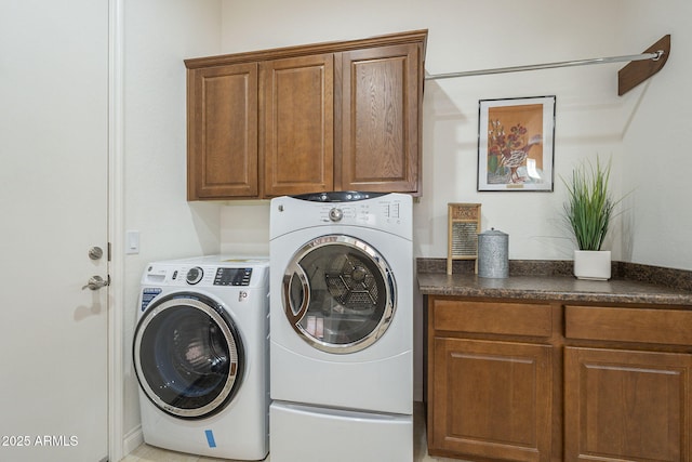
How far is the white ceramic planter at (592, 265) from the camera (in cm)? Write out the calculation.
Edge pixels: (573, 265), (611, 265)
Real size ≈ 21.7 cm
Size in the image = 611 - 573 = 38 px
Focal length ≈ 310 px
Distance from the camera = focal length · real size / size in the image = 310 · 21.7 / 38 = 177.0 cm
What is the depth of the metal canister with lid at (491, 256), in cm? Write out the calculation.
Edge pixels: (492, 228), (493, 279)
Real size ≈ 29.7 cm
Size in the image = √((493 - 492)² + (279 - 228)²) = 51 px
Distance from the camera = focal length · real size / size in the image = 310 · 29.7 / 51 = 180.5 cm
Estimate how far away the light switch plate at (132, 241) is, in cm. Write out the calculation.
Edge pixels: (132, 230), (132, 255)
Real size ≈ 13.3 cm
Size in the image = 255 - 230 = 25 px
Distance from the camera = focal length · real size / size in the image = 310 · 13.3 / 25 = 164.9 cm
